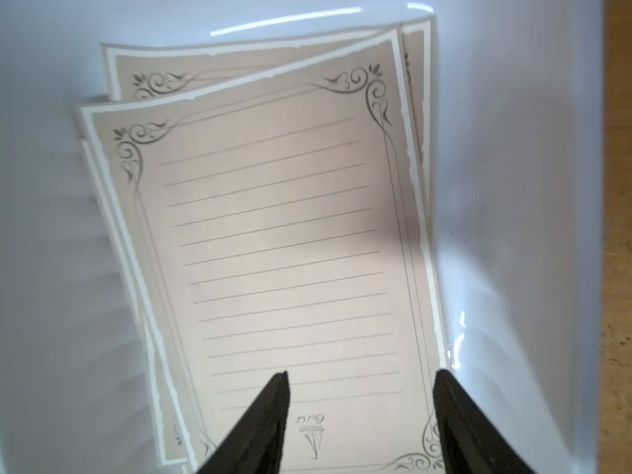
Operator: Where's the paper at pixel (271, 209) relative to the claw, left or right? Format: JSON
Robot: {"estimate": "left"}
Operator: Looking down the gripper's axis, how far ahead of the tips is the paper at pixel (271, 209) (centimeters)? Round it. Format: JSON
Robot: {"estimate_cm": 8}
